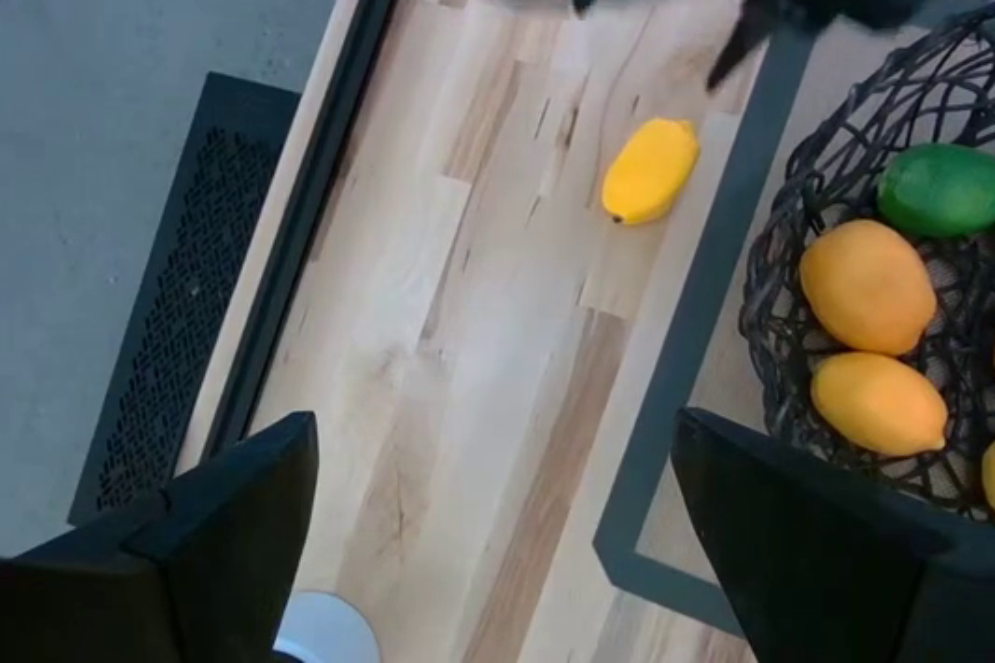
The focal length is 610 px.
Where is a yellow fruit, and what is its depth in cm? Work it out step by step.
Pixel: (878, 402)
Edges: (865, 447), (897, 360)
Apparent span = √((897 − 865)² + (447 − 360)²) = 93 px
Real span ≈ 5.0 cm
Distance from the camera = focal length × real span / apparent span = 610 × 5.0 / 93 = 32.8 cm
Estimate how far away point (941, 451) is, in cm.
35.5
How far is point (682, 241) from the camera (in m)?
0.392
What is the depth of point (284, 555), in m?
0.090
